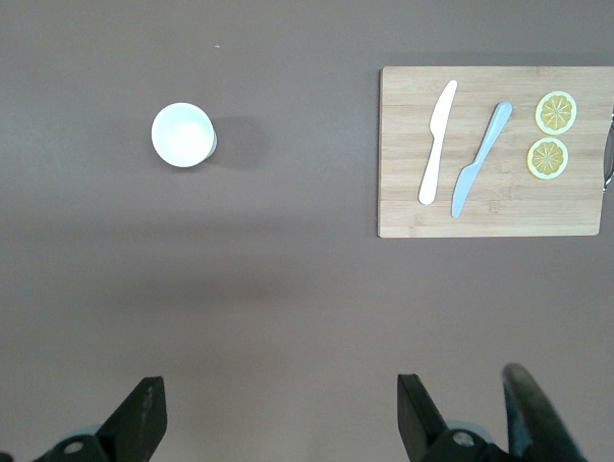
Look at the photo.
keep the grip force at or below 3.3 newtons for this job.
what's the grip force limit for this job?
the grip force limit is 3.3 newtons.
In this picture, how far from the camera is the wooden cutting board @ (488, 155)?
About 56.2 centimetres.
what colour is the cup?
plain white
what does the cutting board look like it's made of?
light wood, maybe bamboo
Check whether the distance from the camera to point (610, 273) exceeds 100 centimetres. (Y/N)
N.
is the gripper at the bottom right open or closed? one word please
open
Estimate the distance that separates point (6, 106) and point (280, 353).
About 53.3 centimetres.
